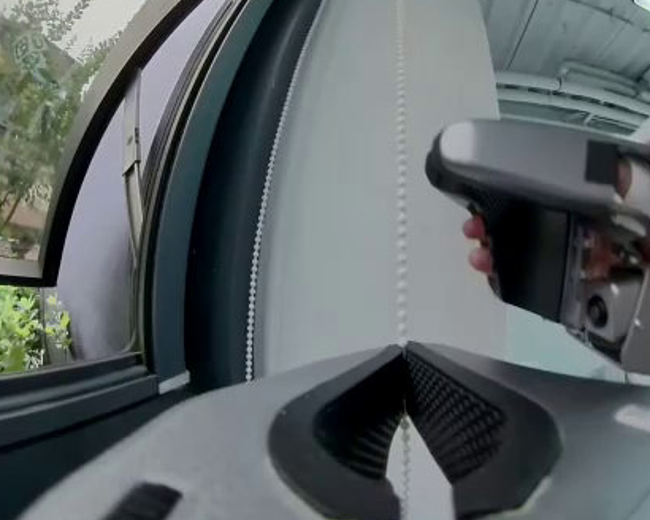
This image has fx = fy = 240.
### Going by depth from the camera, is the spot at pixel (525, 49) the nearer one relative to the white wall near (343, 148)? Yes or no?
no

### Give me the depth of the spot at pixel (278, 111). Measure in m. No need to be exact. Just the number.
0.23

### Camera distance of the spot at pixel (389, 19) (m)? No need to be exact. Just the number.
0.22

### What's the z-distance of the spot at pixel (324, 145) from the camera (m)? No need to be exact. Just the number.
0.23

### I'd like to know the distance between the white wall near (343, 148) and the spot at pixel (324, 145). Measure in m. No need to be exact. Just the number.
0.02

### Work out how much farther the spot at pixel (576, 86) lies from the camera than the spot at pixel (262, 365) does. Measure in m. No need to be exact. Just the number.
0.55

### Quick one: depth of the spot at pixel (577, 300) (m)? No need to be exact. Just the number.
0.08

